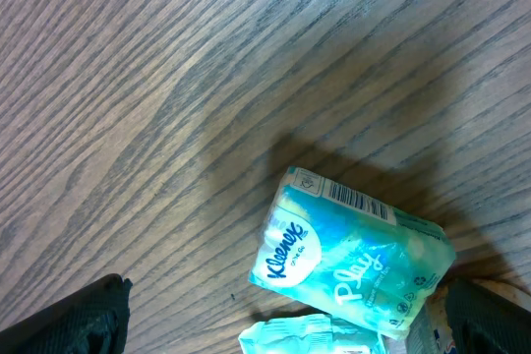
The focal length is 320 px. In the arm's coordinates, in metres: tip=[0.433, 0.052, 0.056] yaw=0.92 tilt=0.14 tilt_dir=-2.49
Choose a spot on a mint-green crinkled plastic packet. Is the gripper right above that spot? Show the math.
Mint-green crinkled plastic packet: pixel (353, 257)
Spot straight below the gripper: (305, 238)
Error right in the image ≈ 0.018 m
Error up in the image ≈ -0.006 m
Image right, in the arm's axes = (cos(yaw), sin(yaw)) = (cos(0.92), sin(0.92)) = (0.606, 0.796)
Image up, in the arm's axes = (-sin(yaw), cos(yaw)) = (-0.796, 0.606)
Move = error right × image right + error up × image up = 0.018 × (0.606, 0.796) + (-0.006) × (-0.796, 0.606) = (0.016, 0.011) m
Target = tip + move = (0.433, 0.052) + (0.016, 0.011) = (0.449, 0.063) m
Length of the move = √(0.016² + 0.011²) = 0.019 m
Lined up (within 0.02 m)? 0.019 < 0.02, so yes
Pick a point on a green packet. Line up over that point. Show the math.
Green packet: pixel (319, 333)
Spot straight below the gripper: (305, 238)
Error right in the image ≈ 0.006 m
Error up in the image ≈ -0.084 m
Image right, in the arm's axes = (cos(yaw), sin(yaw)) = (cos(0.92), sin(0.92)) = (0.606, 0.796)
Image up, in the arm's axes = (-sin(yaw), cos(yaw)) = (-0.796, 0.606)
Move = error right × image right + error up × image up = 0.006 × (0.606, 0.796) + (-0.084) × (-0.796, 0.606) = (0.071, -0.046) m
Target = tip + move = (0.433, 0.052) + (0.071, -0.046) = (0.504, 0.006) m
Length of the move = √(0.071² + (-0.046)²) = 0.085 m
Already lined up (within 0.02 m)? 0.085 ≥ 0.02, so no
